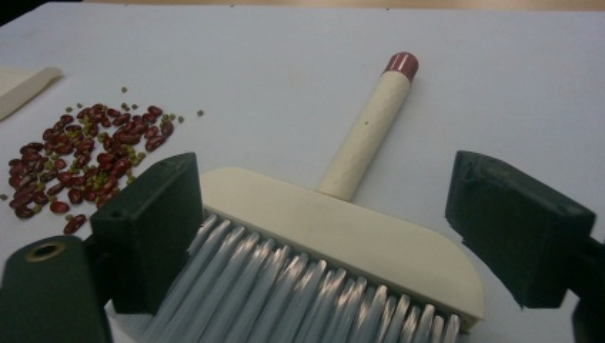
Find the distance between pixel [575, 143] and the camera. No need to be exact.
About 7 inches.
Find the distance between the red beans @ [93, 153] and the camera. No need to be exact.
About 10 inches.
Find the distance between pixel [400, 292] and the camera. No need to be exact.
About 5 inches.
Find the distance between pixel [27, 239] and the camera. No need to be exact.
About 8 inches.
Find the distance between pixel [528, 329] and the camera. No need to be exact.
About 5 inches.
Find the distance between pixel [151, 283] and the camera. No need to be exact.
About 3 inches.
